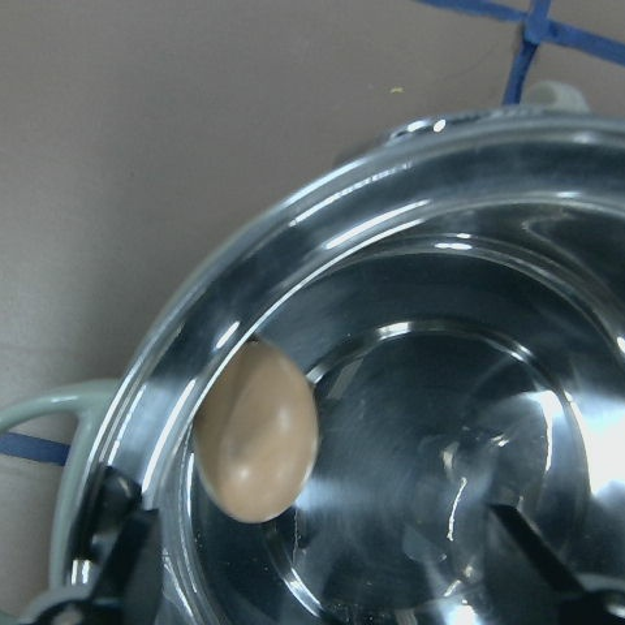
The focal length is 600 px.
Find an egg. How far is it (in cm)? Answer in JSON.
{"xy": [257, 419], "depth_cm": 19.7}
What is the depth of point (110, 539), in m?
0.14
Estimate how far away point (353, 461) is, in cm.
23.4
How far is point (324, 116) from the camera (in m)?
0.27
